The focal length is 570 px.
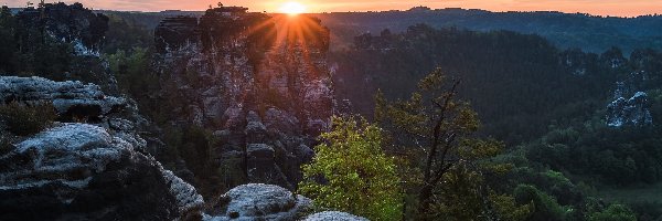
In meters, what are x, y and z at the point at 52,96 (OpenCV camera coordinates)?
(-13.26, -0.66, 27.03)

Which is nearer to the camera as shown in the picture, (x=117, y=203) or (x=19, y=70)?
(x=117, y=203)

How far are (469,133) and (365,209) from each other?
8770mm

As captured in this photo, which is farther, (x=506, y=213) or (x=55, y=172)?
(x=506, y=213)

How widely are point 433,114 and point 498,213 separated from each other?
7.37 m

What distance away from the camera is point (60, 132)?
20312 mm

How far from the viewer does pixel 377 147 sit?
34188 mm

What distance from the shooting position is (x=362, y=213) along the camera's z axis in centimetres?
3025

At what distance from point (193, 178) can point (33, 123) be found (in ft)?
146

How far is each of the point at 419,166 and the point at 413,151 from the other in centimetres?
336

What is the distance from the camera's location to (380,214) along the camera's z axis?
105ft

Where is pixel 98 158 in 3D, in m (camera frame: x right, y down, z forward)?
(-8.12, 1.68, 19.86)

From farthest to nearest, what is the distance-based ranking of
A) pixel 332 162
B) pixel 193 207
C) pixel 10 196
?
pixel 332 162
pixel 193 207
pixel 10 196

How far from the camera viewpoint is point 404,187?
119ft

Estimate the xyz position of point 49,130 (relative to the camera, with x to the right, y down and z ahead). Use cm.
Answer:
(-1017, 74, 2048)

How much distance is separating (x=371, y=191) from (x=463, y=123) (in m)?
7.07

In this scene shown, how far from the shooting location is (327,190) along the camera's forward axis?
1219 inches

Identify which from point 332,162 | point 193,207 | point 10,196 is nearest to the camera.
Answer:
point 10,196

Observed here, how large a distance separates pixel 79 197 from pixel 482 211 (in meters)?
18.2

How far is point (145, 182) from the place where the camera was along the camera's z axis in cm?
2114

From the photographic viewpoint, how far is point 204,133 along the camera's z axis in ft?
254

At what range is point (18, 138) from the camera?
1956cm
